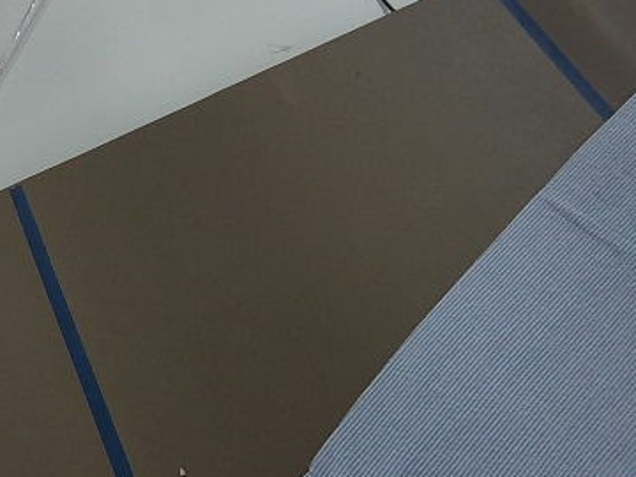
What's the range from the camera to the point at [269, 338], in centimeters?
It's about 52.9cm away.
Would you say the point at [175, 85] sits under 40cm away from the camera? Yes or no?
no
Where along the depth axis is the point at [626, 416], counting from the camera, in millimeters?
Around 498mm.
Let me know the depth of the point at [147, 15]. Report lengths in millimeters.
791mm, roughly.
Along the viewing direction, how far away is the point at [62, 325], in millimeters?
About 539mm.
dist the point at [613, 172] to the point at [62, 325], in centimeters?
Roughly 38.5cm.
